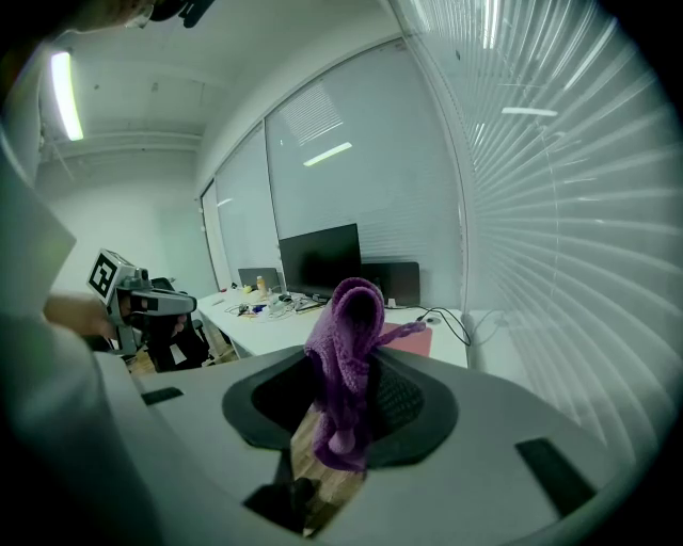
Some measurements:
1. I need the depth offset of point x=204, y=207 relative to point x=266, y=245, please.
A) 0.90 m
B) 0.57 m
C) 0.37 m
A) 0.90 m
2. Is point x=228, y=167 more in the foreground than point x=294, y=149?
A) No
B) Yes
A) No
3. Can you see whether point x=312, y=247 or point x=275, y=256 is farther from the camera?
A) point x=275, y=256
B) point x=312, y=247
A) point x=275, y=256
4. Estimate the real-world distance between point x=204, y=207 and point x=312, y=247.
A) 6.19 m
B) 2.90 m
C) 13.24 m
B) 2.90 m
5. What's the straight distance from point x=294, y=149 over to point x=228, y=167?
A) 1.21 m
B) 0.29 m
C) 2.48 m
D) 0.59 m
A) 1.21 m
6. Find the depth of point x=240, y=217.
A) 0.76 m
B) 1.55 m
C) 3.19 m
B) 1.55 m
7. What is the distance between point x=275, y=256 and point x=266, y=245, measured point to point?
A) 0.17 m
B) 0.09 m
A) 0.17 m
